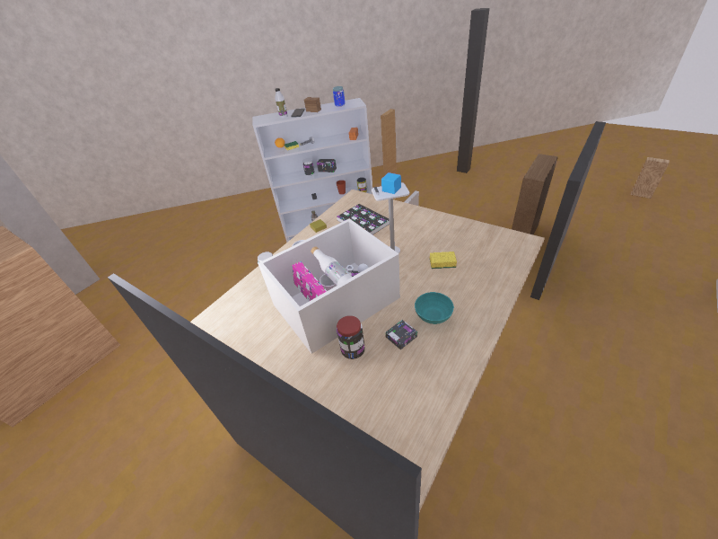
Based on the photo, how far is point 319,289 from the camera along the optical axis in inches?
48.00

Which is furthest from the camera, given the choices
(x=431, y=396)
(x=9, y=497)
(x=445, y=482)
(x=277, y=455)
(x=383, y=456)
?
(x=9, y=497)

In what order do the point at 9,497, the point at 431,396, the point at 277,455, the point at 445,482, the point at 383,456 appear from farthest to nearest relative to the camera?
the point at 9,497 → the point at 445,482 → the point at 277,455 → the point at 431,396 → the point at 383,456

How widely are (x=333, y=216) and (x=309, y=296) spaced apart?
2.247ft

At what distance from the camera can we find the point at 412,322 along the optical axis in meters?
1.281

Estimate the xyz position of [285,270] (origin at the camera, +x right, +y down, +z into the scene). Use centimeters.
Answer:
(-27.6, 0.5, 134.4)

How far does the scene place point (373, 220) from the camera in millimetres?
1741

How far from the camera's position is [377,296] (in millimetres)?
1279

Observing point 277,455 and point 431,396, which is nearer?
point 431,396

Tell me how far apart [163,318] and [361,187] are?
203.6 cm

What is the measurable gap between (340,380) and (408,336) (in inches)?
10.57

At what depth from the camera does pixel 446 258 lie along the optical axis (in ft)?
4.814

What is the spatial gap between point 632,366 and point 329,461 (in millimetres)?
1974

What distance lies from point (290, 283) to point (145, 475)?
1.374 m

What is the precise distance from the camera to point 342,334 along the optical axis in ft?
3.636

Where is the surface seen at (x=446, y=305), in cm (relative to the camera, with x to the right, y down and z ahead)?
(31.8, 13.2, 129.1)

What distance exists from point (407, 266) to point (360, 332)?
48.1 cm

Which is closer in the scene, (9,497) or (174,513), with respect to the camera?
(174,513)

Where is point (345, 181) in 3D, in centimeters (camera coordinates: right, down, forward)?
(-10.6, -71.2, 289.2)

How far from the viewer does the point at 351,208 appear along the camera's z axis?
1840 millimetres

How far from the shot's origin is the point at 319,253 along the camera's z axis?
1299mm

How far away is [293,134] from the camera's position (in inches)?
100.66
